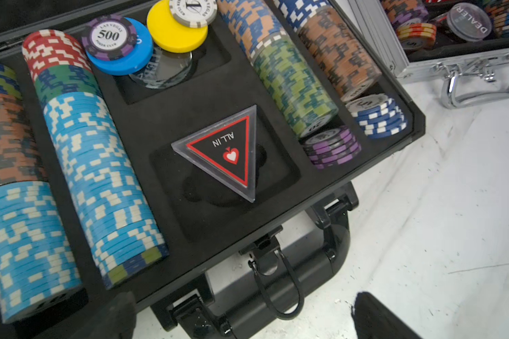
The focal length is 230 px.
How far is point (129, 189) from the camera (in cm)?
14.3
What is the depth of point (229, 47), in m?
0.190
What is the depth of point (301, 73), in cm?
16.8
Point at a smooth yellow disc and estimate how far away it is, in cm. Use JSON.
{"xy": [179, 38], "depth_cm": 18.5}
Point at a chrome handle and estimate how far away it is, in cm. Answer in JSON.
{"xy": [454, 102], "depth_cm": 24.9}
